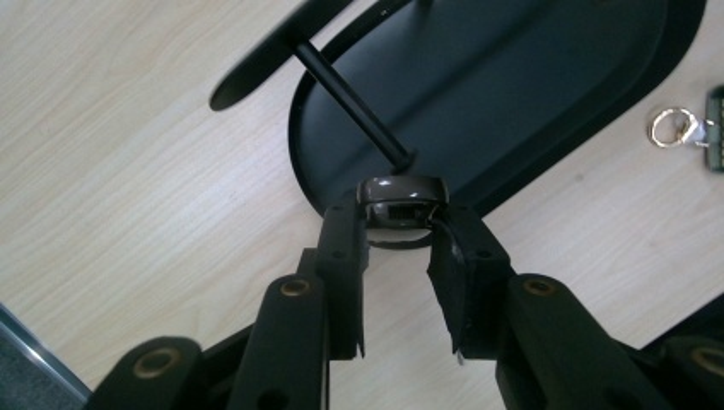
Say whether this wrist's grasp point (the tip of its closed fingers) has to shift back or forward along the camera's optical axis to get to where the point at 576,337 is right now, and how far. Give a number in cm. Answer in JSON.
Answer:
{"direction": "back", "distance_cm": 5.5}

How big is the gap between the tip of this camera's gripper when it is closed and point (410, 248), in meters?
0.174

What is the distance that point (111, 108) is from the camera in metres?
0.261

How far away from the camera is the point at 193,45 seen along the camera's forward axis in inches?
10.08

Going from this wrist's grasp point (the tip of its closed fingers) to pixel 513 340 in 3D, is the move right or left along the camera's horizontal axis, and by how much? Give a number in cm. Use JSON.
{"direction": "right", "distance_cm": 2.0}

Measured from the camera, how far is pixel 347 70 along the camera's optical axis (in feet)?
0.853

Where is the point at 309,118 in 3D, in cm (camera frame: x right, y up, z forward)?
(-3.7, 6.2, 26.4)

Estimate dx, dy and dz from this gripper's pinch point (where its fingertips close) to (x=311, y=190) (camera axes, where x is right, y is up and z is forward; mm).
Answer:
(-47, 18, 160)

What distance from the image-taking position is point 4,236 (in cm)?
27.3

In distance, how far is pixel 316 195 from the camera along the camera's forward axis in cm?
27.4

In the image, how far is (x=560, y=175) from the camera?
278mm

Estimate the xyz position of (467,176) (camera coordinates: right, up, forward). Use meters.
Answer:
(0.078, 0.021, 0.276)

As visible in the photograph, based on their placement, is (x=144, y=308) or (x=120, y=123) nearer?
(x=120, y=123)

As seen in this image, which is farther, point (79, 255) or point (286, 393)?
point (79, 255)

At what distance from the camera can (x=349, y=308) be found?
0.253 ft

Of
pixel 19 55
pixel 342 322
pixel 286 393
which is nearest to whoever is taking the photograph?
pixel 286 393

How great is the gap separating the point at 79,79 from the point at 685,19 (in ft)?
1.377

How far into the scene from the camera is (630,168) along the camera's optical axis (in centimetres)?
27.9

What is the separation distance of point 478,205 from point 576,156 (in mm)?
82

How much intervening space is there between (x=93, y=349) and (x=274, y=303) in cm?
31.2

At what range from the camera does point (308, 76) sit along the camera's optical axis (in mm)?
259

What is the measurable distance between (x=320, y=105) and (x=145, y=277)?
0.186 meters

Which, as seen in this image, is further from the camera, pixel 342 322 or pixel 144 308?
pixel 144 308

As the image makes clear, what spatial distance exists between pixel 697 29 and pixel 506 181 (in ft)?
0.540

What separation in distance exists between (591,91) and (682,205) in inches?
4.63

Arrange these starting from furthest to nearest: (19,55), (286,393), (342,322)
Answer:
(19,55) → (342,322) → (286,393)

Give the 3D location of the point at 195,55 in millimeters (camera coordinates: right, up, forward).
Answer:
(-116, 105, 257)
